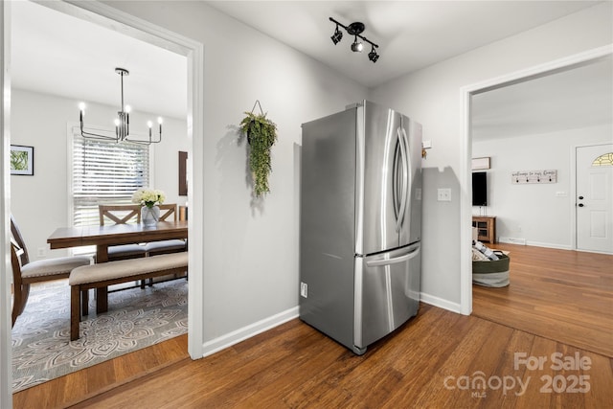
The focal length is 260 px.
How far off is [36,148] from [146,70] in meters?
2.14

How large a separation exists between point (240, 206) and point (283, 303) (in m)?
0.98

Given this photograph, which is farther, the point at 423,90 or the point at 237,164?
the point at 423,90

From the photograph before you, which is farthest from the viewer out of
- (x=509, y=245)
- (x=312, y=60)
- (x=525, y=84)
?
(x=509, y=245)

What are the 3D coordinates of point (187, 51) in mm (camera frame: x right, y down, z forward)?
(-813, -1045, 1757)

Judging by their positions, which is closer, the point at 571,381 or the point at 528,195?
the point at 571,381

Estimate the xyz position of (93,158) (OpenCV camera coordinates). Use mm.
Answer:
(-3290, -710, 3977)

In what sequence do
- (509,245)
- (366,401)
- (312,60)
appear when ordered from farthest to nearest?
(509,245), (312,60), (366,401)

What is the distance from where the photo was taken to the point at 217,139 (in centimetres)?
189

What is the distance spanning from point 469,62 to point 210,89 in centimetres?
238

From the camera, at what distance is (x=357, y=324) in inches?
72.7

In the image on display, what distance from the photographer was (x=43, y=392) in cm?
148

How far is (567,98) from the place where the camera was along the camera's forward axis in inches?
148

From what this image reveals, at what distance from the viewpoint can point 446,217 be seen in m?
2.60

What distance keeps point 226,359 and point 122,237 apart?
5.09 feet

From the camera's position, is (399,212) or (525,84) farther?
(525,84)

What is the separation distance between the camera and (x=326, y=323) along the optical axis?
2098 mm

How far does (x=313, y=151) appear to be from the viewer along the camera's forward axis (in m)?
2.24

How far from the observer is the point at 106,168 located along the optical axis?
13.5 ft

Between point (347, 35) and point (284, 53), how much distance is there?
565 millimetres

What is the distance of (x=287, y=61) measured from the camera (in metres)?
2.35

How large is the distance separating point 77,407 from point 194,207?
4.01 ft

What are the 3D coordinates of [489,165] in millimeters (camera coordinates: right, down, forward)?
(4631, -991, 6504)
